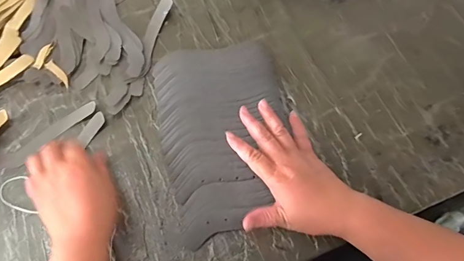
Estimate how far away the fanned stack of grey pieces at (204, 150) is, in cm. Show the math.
Edge pixels: (201, 49), (239, 229)
True span ≈ 24.4 cm
Apparent span = sqrt((239 - 201)^2 + (229 - 49)^2) = 184 px
Focal length ≈ 360 px
Distance = focal length * true span / apparent span = 360 * 24.4 / 184 = 47.7 cm
